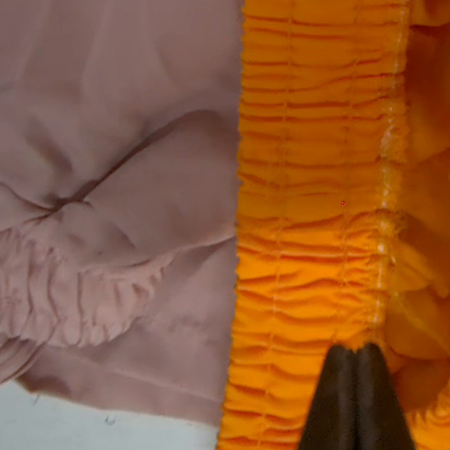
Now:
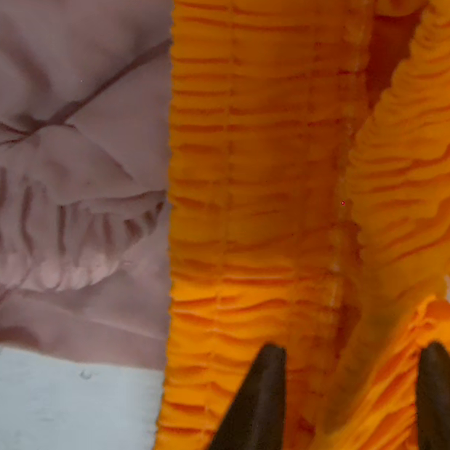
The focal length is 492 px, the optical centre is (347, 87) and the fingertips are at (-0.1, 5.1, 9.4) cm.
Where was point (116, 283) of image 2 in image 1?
[134, 336]
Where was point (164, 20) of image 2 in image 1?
[162, 111]
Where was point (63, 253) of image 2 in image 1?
[82, 313]
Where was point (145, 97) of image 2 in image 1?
[147, 176]
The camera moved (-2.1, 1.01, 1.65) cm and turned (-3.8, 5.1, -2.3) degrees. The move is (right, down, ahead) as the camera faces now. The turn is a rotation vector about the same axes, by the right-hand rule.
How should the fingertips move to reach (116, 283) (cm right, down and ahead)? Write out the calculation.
Match in image 1: (134, 336)
Lens distortion: small
With the camera's turn undone = (134, 336) rotated by (3.8, -5.1, 2.3) degrees = (78, 297)
Parallax in x = 78 - 116 = -38 px
Pixels from centre = 78 - 347 = -269 px
Depth = (focal length * move right - pixels from centre * move ahead) / parallax = (492 * (-2.1) - (-269) * 1.65) / (-38) = (-1033.2 - (-443.85)) / (-38) = -589.35 / (-38) = 15.5 cm
Right of the camera ~ -7.3 cm
Down from the camera ~ 5.8 cm
From the fingertips = (right, down, depth) - fingertips = (-7.3, 5.8, 15.5) - (-0.1, 5.1, 9.4) = (-7.2, 0.7, 6.1) cm
Between the fingers? no
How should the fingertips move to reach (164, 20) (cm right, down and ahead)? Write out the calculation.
Match in image 1: (162, 111)
Lens distortion: small
With the camera's turn undone = (162, 111) rotated by (3.8, -5.1, 2.3) degrees = (110, 70)
Parallax in x = 110 - 164 = -54 px
Pixels from centre = 110 - 347 = -237 px
Depth = (focal length * move right - pixels from centre * move ahead) / parallax = (492 * (-2.1) - (-237) * 1.65) / (-54) = (-1033.2 - (-391.05)) / (-54) = -642.15 / (-54) = 11.9 cm
Right of the camera = (x - centre x) * depth / focal length = (164 - 347) * 11.9 / 492 = -4.4 cm
Down from the camera = (y - centre y) * depth / focal length = (20 - 87) * 11.9 / 492 = -1.6 cm
From the fingertips = (right, down, depth) - fingertips = (-4.4, -1.6, 11.9) - (-0.1, 5.1, 9.4) = (-4.3, -6.7, 2.5) cm
Between the fingers? no
